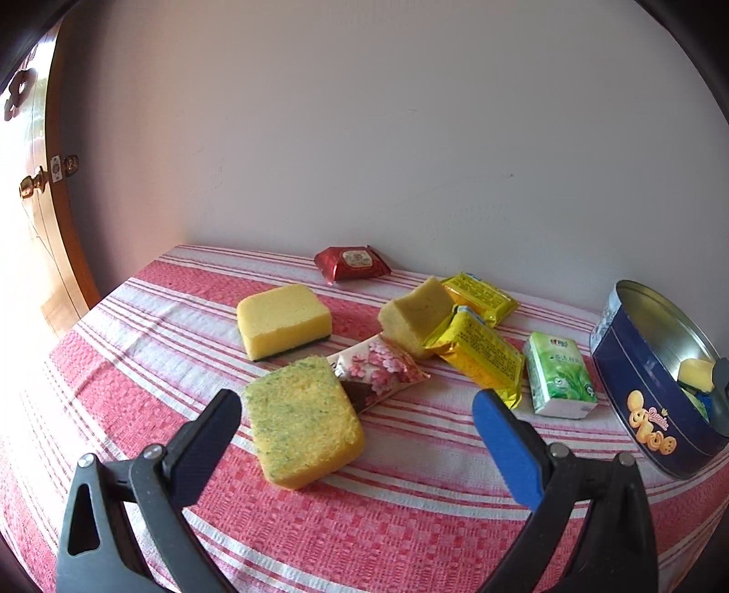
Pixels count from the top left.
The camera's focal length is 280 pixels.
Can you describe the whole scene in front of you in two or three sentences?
I'm looking at a surface covered with a red and white striped cloth, set against a plain pale wall, with a door at the left. Several sponges and small wrapped packets are scattered on the cloth, and a dark blue round tin lies tilted at the right with a few things inside. My two gripper fingers are open in the foreground.
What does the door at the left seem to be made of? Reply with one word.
Wood
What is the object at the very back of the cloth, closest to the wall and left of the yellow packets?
A small red wrapped packet
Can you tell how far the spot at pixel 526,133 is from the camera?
About 216 millimeters.
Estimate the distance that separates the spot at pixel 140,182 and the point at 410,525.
About 612 millimeters.
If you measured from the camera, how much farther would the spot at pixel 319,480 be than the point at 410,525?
About 21 millimeters.
